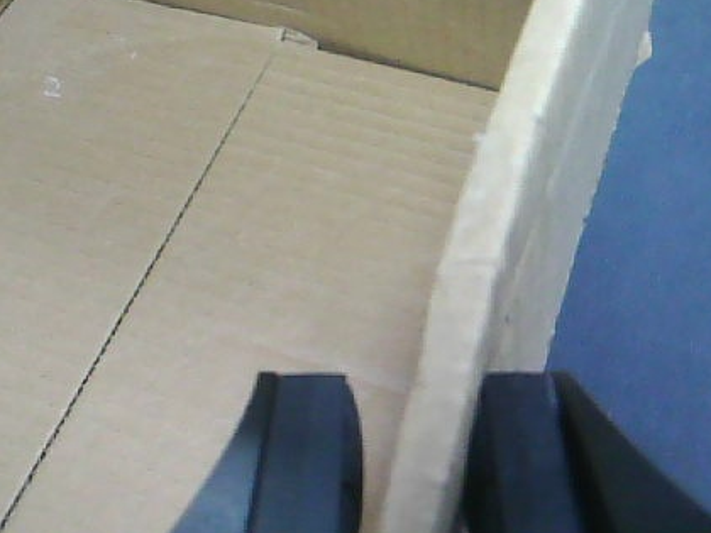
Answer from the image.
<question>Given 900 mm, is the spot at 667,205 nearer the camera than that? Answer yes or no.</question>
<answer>Yes.</answer>
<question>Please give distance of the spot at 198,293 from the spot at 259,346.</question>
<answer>31 mm.</answer>
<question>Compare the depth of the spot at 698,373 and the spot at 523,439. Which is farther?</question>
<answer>The spot at 698,373.</answer>
